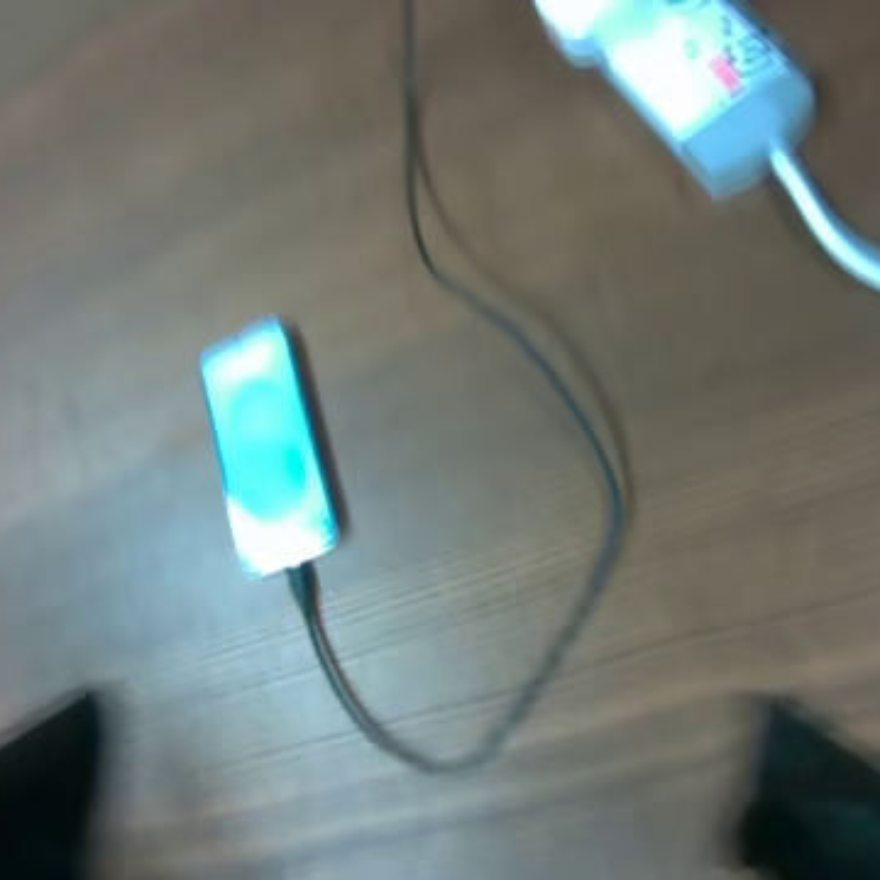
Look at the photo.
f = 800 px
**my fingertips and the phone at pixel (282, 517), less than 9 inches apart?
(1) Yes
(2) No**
(2) No

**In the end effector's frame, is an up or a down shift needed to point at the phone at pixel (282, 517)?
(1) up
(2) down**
(2) down

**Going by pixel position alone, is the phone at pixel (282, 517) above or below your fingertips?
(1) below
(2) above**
(2) above

